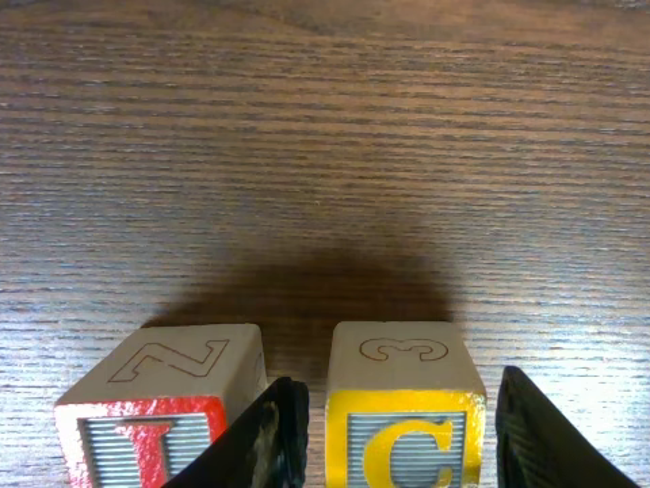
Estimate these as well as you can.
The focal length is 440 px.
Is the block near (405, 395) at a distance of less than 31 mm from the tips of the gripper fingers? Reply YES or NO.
YES
